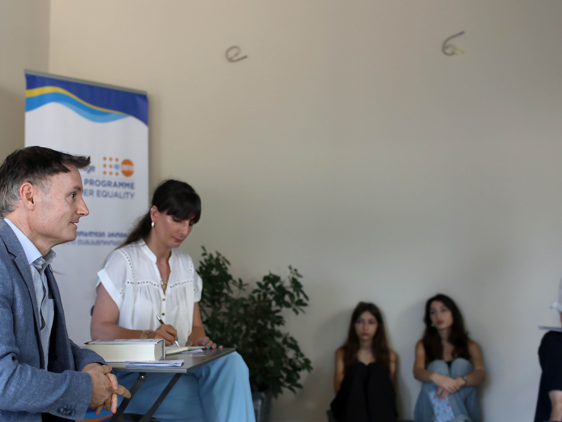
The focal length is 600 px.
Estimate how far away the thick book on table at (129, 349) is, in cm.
183.2
